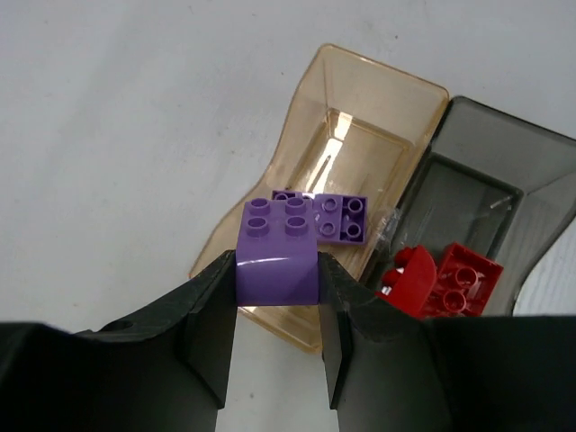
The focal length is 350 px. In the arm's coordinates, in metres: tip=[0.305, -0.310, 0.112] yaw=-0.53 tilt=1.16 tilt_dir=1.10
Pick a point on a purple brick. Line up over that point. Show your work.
Purple brick: pixel (276, 249)
Going straight down, the gripper lands at: (276, 259)
Offset right in the image ≈ 0.003 m
Offset up in the image ≈ 0.002 m
Image right, in the arm's axes = (cos(yaw), sin(yaw)) = (cos(-0.53), sin(-0.53)) = (0.863, -0.506)
Image up, in the arm's axes = (-sin(yaw), cos(yaw)) = (0.506, 0.863)
Move = offset right * image right + offset up * image up = 0.003 * (0.863, -0.506) + 0.002 * (0.506, 0.863) = (0.004, 0.000) m
New position = tip + move = (0.305, -0.310) + (0.004, 0.000) = (0.309, -0.310) m
Length of the move = sqrt(0.004^2 + 0.000^2) = 0.004 m
Already lined up (within 0.02 m)? 0.004 < 0.02, so yes
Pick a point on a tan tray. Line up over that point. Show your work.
Tan tray: pixel (363, 119)
Going straight down, the gripper lands at: (276, 259)
Offset right in the image ≈ 0.048 m
Offset up in the image ≈ 0.116 m
Image right, in the arm's axes = (cos(yaw), sin(yaw)) = (cos(-0.53), sin(-0.53)) = (0.863, -0.506)
Image up, in the arm's axes = (-sin(yaw), cos(yaw)) = (0.506, 0.863)
Move = offset right * image right + offset up * image up = 0.048 * (0.863, -0.506) + 0.116 * (0.506, 0.863) = (0.100, 0.076) m
New position = tip + move = (0.305, -0.310) + (0.100, 0.076) = (0.405, -0.234) m
Length of the move = sqrt(0.100^2 + 0.076^2) = 0.126 m
Already lined up (within 0.02 m)? 0.126 >= 0.02, so no
